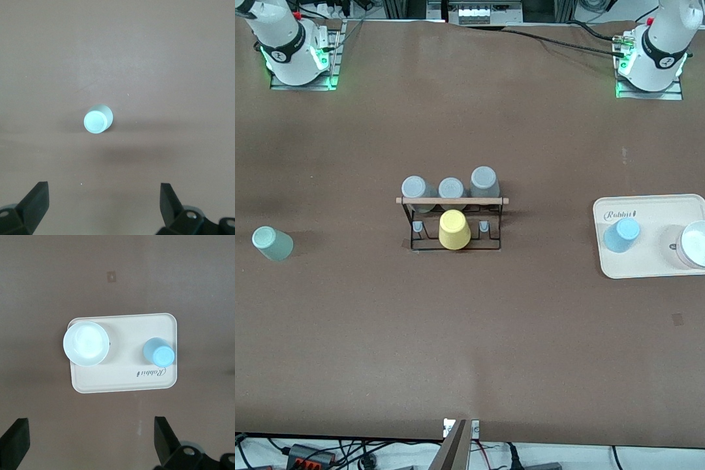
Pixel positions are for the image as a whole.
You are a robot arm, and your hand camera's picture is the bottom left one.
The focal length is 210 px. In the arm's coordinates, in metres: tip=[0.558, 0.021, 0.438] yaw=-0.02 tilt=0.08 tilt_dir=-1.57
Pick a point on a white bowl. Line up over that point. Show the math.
White bowl: at (86, 344)
Going straight down, the gripper lands at: (101, 338)
Error right in the picture ~ -0.043 m
Error up in the picture ~ -0.017 m
Picture right, in the arm's axes = (cos(yaw), sin(yaw)) = (cos(-0.02), sin(-0.02)) = (1.000, -0.020)
Picture up, in the arm's axes = (-sin(yaw), cos(yaw)) = (0.020, 1.000)
Move = error right * picture right + error up * picture up = -0.043 * (1.000, -0.020) + (-0.017) * (0.020, 1.000) = (-0.043, -0.016) m
New position = tip + move = (0.558, 0.021) + (-0.043, -0.016) = (0.515, 0.005) m
Length of the move = sqrt((-0.043)**2 + (-0.016)**2) = 0.046 m
Lined up already (within 0.02 m)? 0.046 >= 0.02, so no
